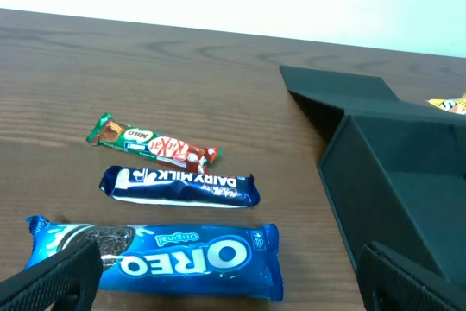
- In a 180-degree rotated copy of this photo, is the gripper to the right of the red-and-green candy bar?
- no
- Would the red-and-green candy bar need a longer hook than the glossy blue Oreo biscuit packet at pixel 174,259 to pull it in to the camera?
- yes
